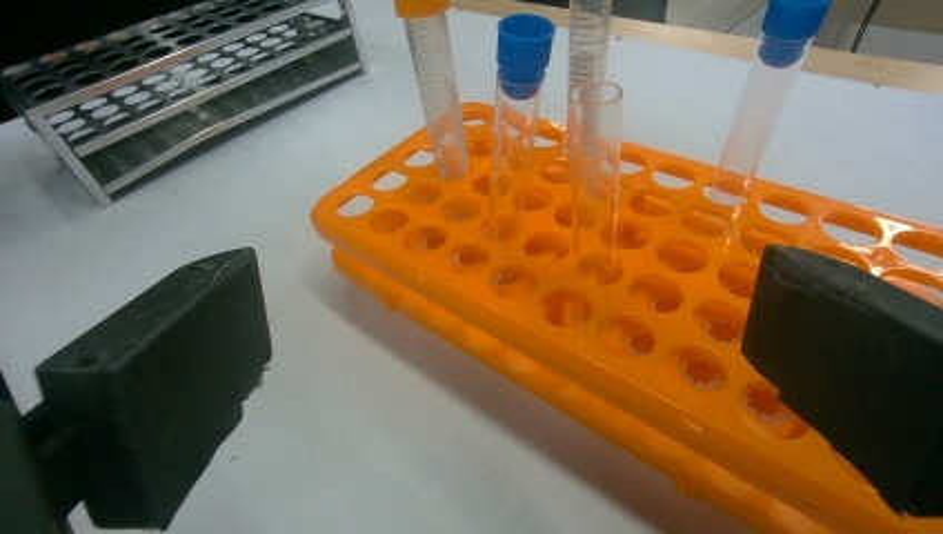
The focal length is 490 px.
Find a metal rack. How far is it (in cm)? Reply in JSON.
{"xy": [139, 65], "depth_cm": 32.0}
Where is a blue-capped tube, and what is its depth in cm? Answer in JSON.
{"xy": [525, 30], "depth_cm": 13.8}
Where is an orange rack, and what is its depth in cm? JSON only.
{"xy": [610, 334], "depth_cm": 16.2}
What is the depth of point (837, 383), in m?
0.070
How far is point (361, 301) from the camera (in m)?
0.247
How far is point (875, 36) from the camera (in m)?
1.238
